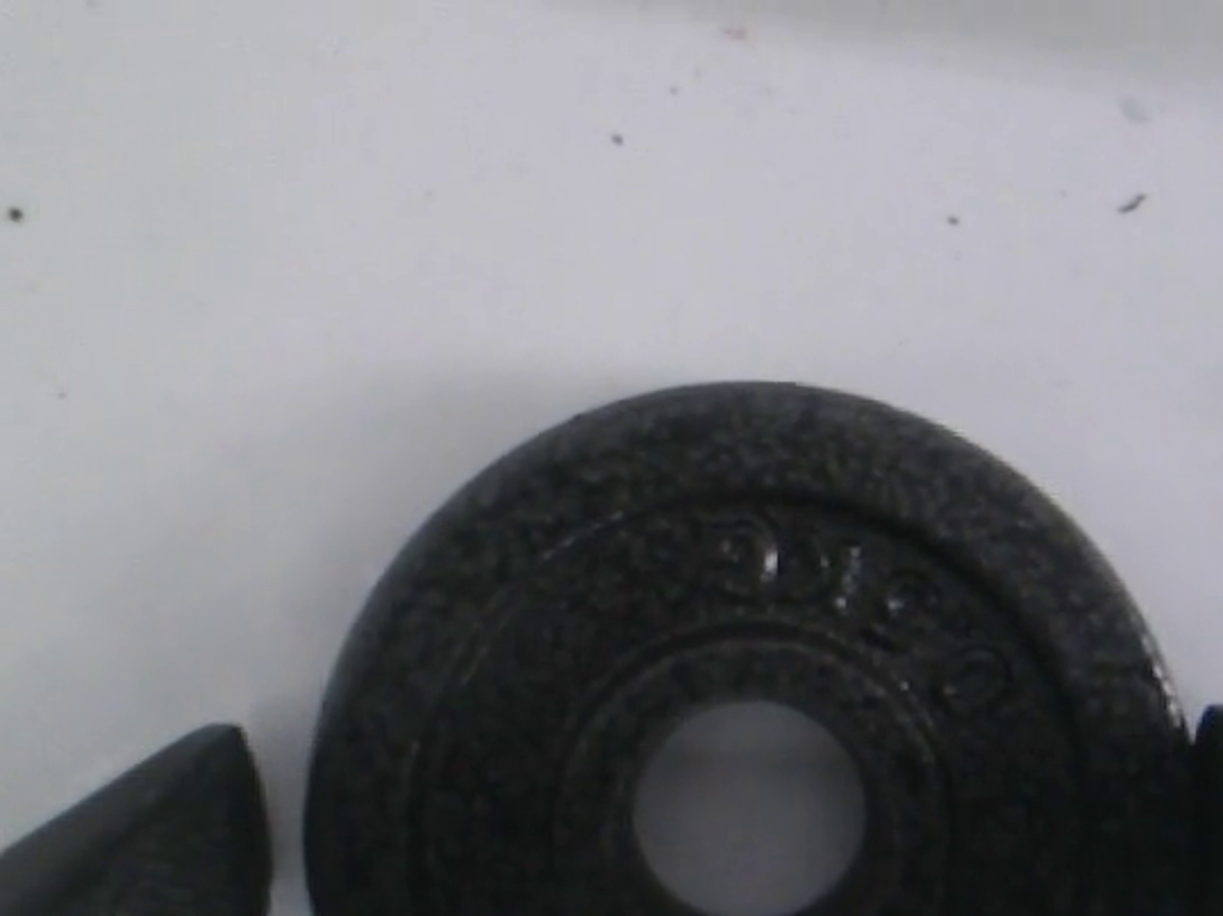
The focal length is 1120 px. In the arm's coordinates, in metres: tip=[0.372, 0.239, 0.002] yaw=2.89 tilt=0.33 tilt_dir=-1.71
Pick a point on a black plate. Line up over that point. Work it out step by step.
Black plate: pixel (749, 771)
Where the gripper would land: (733, 811)
Offset right in the image ≈ 0.002 m
Offset up in the image ≈ 0.006 m
Image right, in the arm's axes = (cos(yaw), sin(yaw)) = (cos(2.89), sin(2.89)) = (-0.969, 0.249)
Image up, in the arm's axes = (-sin(yaw), cos(yaw)) = (-0.249, -0.969)
Move = offset right × image right + offset up × image up = 0.002 × (-0.969, 0.249) + 0.006 × (-0.249, -0.969) = (-0.003, -0.005) m
Goal = tip + move = (0.372, 0.239) + (-0.003, -0.005) = (0.369, 0.234) m
Length of the move = √((-0.003)² + (-0.005)²) = 0.006 m
Lined up before moving (within 0.02 m)? 0.006 < 0.02, so yes
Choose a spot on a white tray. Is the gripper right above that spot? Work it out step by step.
White tray: pixel (678, 205)
Where the gripper would land: (733, 811)
Offset right in the image ≈ -0.008 m
Offset up in the image ≈ 0.066 m
Image right, in the arm's axes = (cos(yaw), sin(yaw)) = (cos(2.89), sin(2.89)) = (-0.969, 0.249)
Image up, in the arm's axes = (-sin(yaw), cos(yaw)) = (-0.249, -0.969)
Move = offset right × image right + offset up × image up = -0.008 × (-0.969, 0.249) + 0.066 × (-0.249, -0.969) = (-0.009, -0.066) m
Goal = tip + move = (0.372, 0.239) + (-0.009, -0.066) = (0.363, 0.173) m
Length of the move = √((-0.009)² + (-0.066)²) = 0.067 m
Lined up (within 0.02 m)? 0.067 ≥ 0.02, so no
